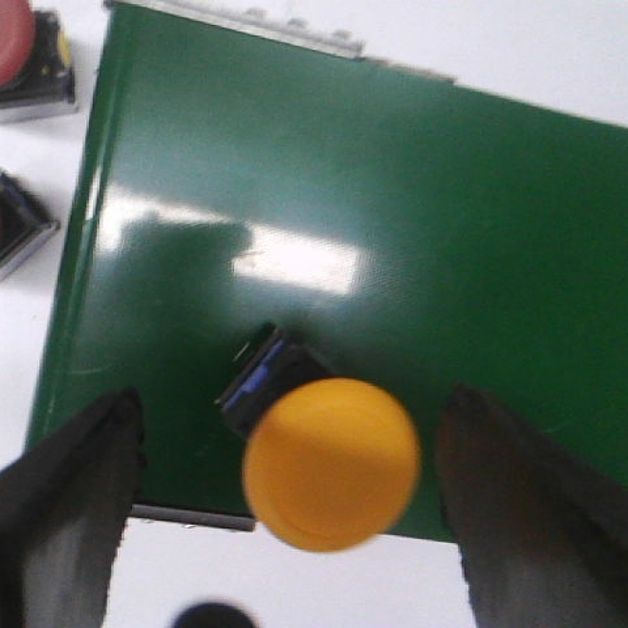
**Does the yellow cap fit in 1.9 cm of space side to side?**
no

